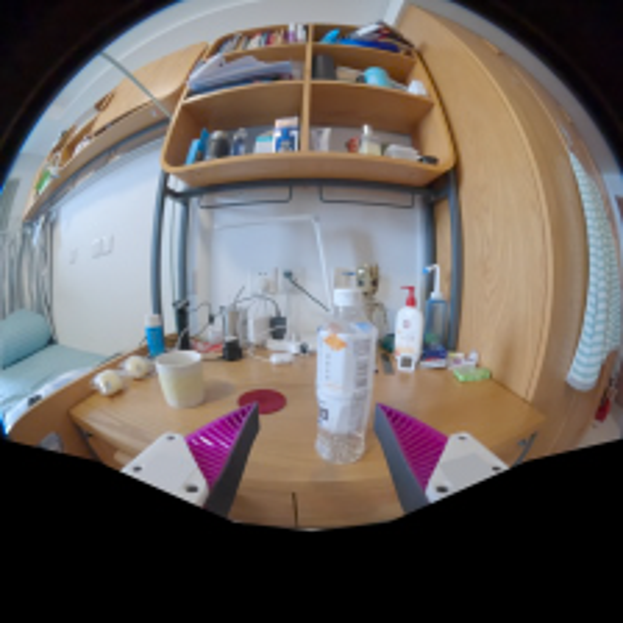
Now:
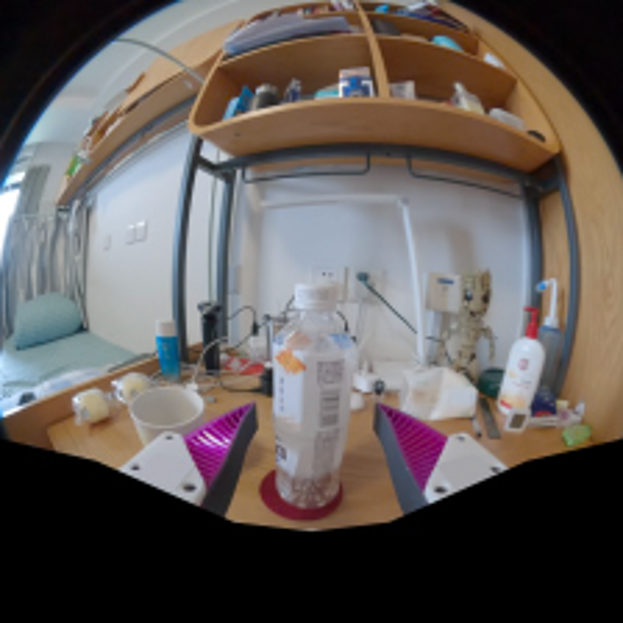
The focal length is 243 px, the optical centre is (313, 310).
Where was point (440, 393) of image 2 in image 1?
hidden
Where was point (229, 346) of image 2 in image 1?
[191, 334]
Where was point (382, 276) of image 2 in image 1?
[302, 273]
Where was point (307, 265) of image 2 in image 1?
[247, 268]
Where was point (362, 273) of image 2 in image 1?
[287, 272]
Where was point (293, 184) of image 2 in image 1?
[235, 207]
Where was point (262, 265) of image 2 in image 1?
[213, 270]
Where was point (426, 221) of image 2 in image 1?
[334, 230]
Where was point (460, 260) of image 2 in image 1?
[360, 257]
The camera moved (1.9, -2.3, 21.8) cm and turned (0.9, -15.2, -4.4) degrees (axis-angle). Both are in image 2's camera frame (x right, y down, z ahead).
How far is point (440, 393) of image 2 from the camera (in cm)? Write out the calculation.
In image 1: hidden, so can't triangulate
Estimated depth ≈ 33.4 cm
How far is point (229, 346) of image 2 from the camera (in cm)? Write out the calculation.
In image 1: (191, 334)
Lens distortion: too large to triangulate
Estimated depth ≈ 64.3 cm
